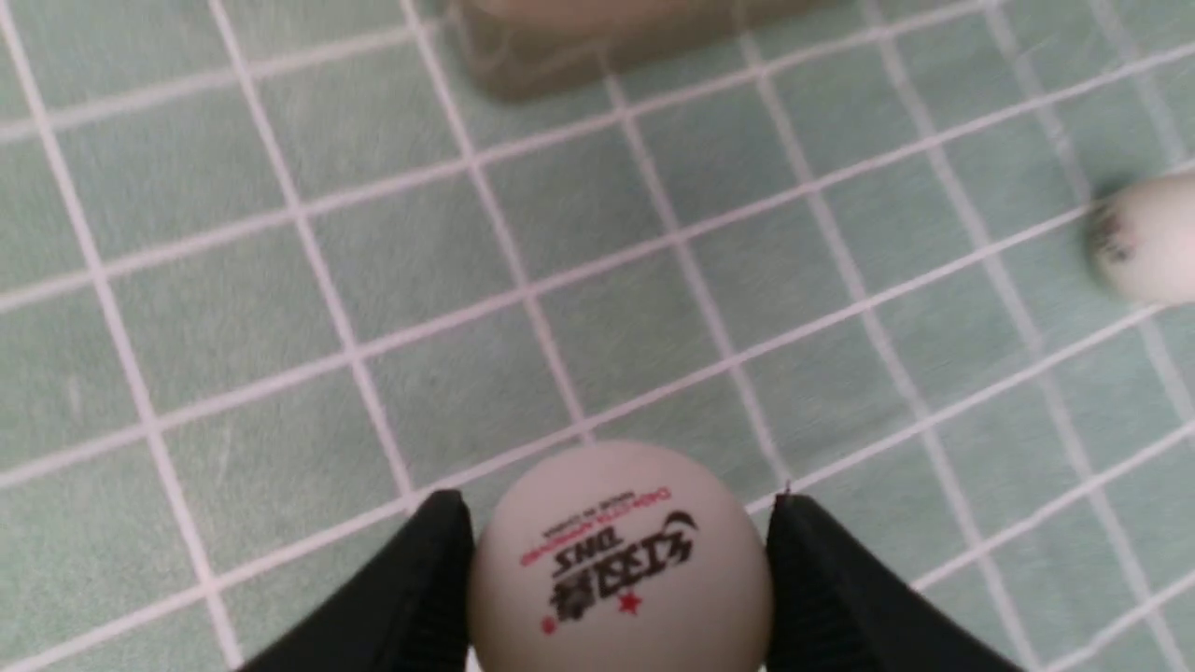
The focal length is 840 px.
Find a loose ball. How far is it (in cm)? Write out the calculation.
Location: (1145, 241)
Edges: (1144, 182), (1144, 301)
Apparent size = 301 - 182 = 119 px
Physical size ≈ 3.7 cm
Distance from the camera = focal length * physical size / apparent size = 840 * 3.7 / 119 = 26.1 cm
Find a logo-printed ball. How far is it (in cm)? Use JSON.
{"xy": [622, 559], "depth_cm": 9.6}
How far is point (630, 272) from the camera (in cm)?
22.8
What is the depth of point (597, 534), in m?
0.097
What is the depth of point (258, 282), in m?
0.201
